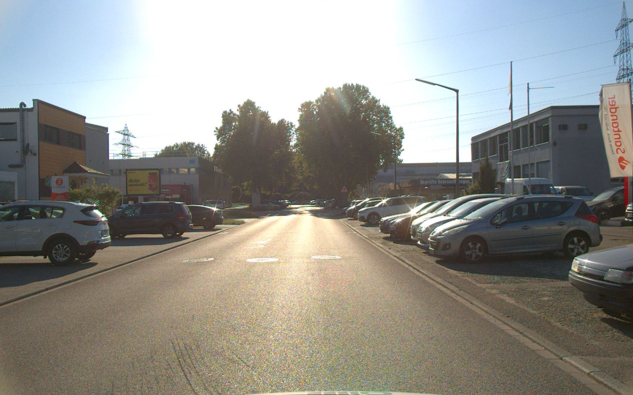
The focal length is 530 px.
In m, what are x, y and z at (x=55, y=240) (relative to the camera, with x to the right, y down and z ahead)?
(-7.10, 1.17, 14.20)

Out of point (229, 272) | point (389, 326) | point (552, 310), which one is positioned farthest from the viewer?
point (229, 272)

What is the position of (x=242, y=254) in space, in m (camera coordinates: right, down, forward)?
(-2.43, 1.76, 16.21)

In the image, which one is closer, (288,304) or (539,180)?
(288,304)

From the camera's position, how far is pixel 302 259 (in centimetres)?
1446

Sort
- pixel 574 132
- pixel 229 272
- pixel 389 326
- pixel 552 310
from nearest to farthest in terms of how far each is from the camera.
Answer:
pixel 389 326, pixel 552 310, pixel 229 272, pixel 574 132

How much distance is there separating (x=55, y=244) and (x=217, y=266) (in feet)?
14.8

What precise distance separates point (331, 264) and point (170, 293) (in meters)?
4.94

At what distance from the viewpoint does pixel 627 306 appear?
6.01 meters

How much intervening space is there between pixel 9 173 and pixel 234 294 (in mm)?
31396

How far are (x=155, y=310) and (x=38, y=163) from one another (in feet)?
122

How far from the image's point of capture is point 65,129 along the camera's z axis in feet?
143

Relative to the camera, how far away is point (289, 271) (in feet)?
38.8

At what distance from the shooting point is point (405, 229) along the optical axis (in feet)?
65.9

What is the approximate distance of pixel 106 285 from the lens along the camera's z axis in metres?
11.0

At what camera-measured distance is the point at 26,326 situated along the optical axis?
6.95 m

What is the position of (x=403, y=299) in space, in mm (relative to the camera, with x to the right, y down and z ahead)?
(1285, 1580, 8372)

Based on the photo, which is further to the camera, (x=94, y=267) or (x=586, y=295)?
(x=94, y=267)

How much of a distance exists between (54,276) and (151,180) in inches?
1965

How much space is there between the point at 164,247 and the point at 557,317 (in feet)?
52.7

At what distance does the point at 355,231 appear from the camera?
29.7 metres

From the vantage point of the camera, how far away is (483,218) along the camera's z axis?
12871 millimetres

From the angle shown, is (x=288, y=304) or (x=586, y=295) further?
(x=288, y=304)
